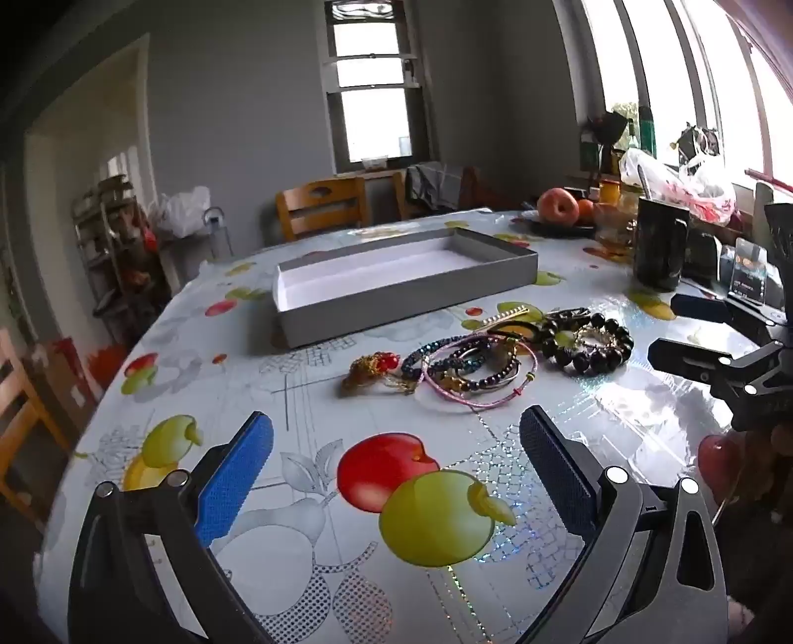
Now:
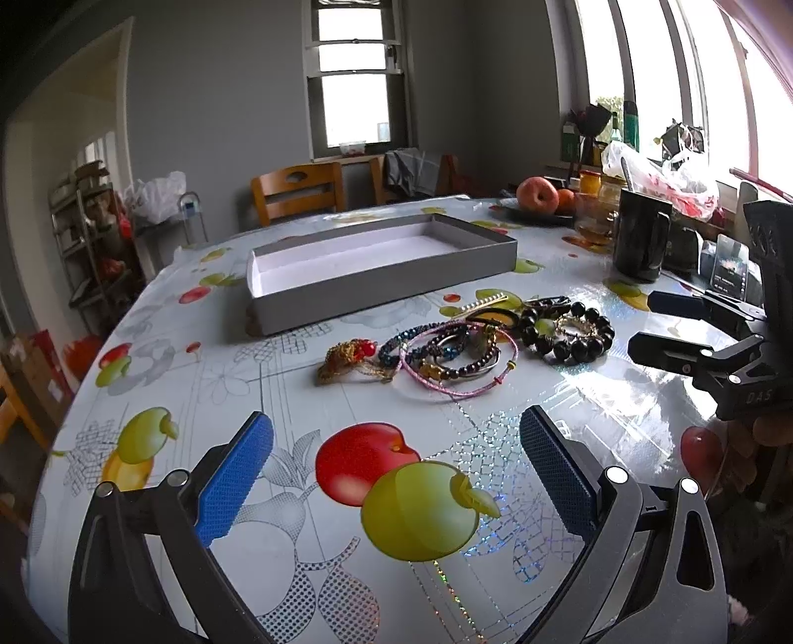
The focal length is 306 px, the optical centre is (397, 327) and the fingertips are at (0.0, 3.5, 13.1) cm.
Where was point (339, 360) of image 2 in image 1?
[362, 372]
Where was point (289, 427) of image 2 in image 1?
[313, 436]
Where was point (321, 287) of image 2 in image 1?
[346, 301]
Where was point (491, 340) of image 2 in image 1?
[511, 352]
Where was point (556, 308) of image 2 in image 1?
[576, 320]
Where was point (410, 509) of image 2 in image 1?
[427, 516]
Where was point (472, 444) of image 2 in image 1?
[490, 454]
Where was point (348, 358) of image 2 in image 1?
[371, 370]
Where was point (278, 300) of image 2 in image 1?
[304, 314]
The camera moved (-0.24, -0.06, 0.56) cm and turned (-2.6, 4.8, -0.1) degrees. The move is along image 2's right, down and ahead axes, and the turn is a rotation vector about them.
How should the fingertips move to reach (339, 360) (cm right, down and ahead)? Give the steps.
Match in image 1: (362, 372)
Lens distortion: small
Corrected for the turn = (362, 372) rotated by (2.6, -4.8, 0.1) degrees = (336, 358)
Disparity in x = 336 − 339 = -3 px, too small to triangulate
Estimated depth ≈ 19.8 cm
Right of the camera = (x − centre x) × depth ÷ focal length = (339 − 397) × 19.8 ÷ 306 = -3.8 cm
Down from the camera = (y − centre y) × depth ÷ focal length = (360 − 327) × 19.8 ÷ 306 = 2.1 cm
From the fingertips = (right, down, depth) − fingertips = (-3.8, 2.1, 19.8) − (0.0, 3.5, 13.1) = (-3.8, -1.4, 6.7) cm
Between the fingers? no
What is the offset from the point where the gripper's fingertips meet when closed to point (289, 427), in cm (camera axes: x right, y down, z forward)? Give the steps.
Match in image 1: (313, 436)
Lens distortion: small
Corrected for the turn = (313, 436) rotated by (2.6, -4.8, 0.1) degrees = (286, 423)
Disparity in y = 423 − 427 = -4 px, too small to triangulate
Estimated depth ≈ 16.8 cm
Right of the camera ≈ -6.4 cm
Down from the camera ≈ 6.0 cm
From the fingertips = (right, down, depth) − fingertips = (-6.4, 6.0, 16.8) − (0.0, 3.5, 13.1) = (-6.4, 2.5, 3.7) cm
Between the fingers? no
